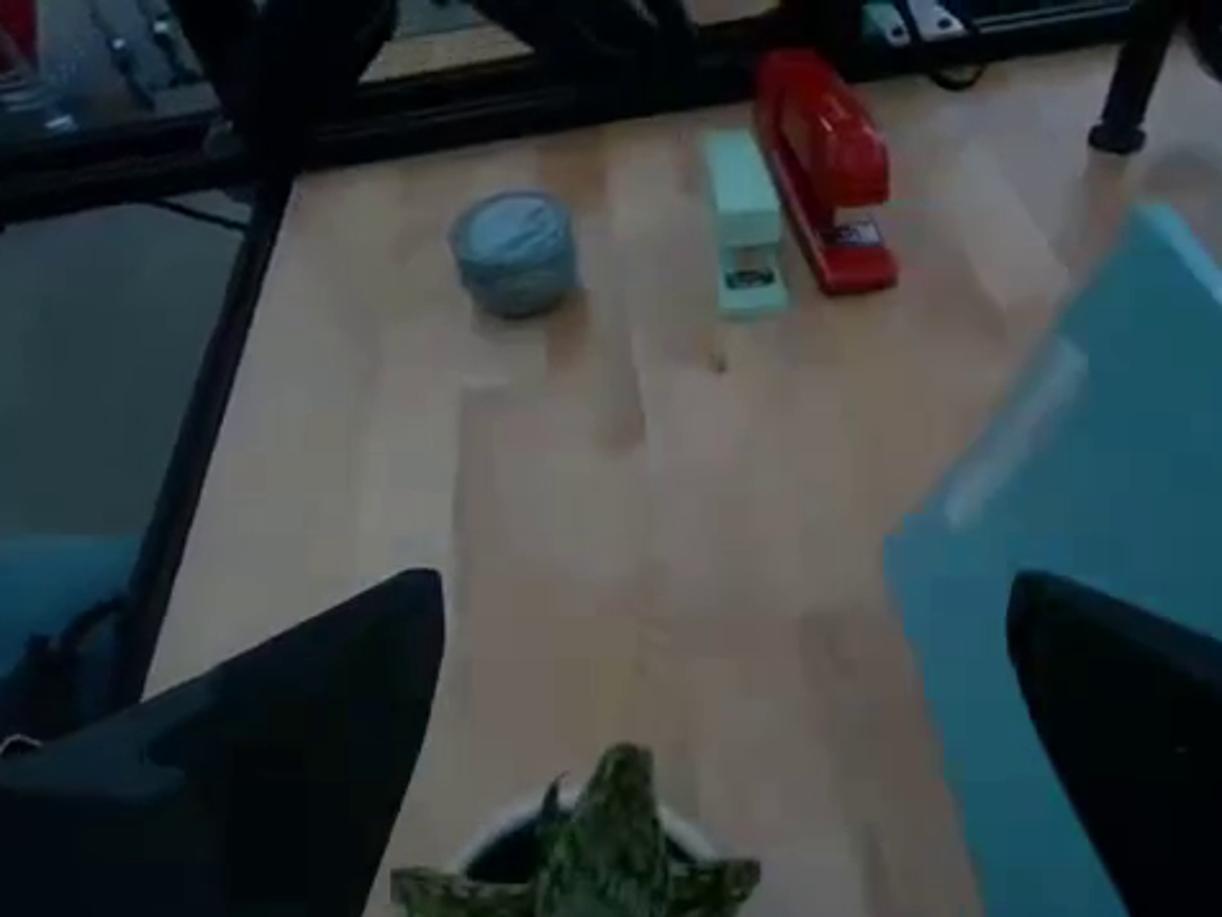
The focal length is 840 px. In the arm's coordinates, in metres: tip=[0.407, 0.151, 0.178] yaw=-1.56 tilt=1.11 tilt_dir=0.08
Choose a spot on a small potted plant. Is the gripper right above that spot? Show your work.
Small potted plant: pixel (594, 861)
Spot straight below the gripper: (750, 853)
Gap right in the image: about -0.031 m
Gap up in the image: about -0.007 m
Image right, in the arm's axes = (cos(yaw), sin(yaw)) = (cos(-1.56), sin(-1.56)) = (0.011, -1.000)
Image up, in the arm's axes = (-sin(yaw), cos(yaw)) = (1.000, 0.011)
Move = gap right * image right + gap up * image up = -0.031 * (0.011, -1.000) + (-0.007) * (1.000, 0.011) = (-0.007, 0.031) m
Goal = tip + move = (0.407, 0.151) + (-0.007, 0.031) = (0.400, 0.182) m
Distance to move = sqrt((-0.007)^2 + 0.031^2) = 0.032 m
Lined up (within 0.02 m)? 0.032 >= 0.02, so no
